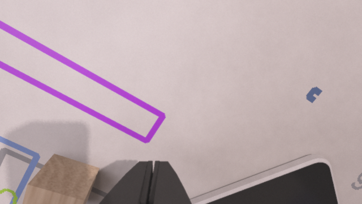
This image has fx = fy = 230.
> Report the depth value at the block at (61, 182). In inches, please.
About 5.0 inches.
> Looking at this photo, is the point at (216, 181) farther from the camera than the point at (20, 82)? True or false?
True.
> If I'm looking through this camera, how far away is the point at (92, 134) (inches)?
It's 5.6 inches away.
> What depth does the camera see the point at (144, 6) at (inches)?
It's 4.7 inches away.
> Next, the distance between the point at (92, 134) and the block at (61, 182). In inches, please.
They're about 1.2 inches apart.
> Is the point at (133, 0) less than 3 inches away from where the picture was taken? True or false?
False.
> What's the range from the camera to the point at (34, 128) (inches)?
I'd say 5.4 inches.
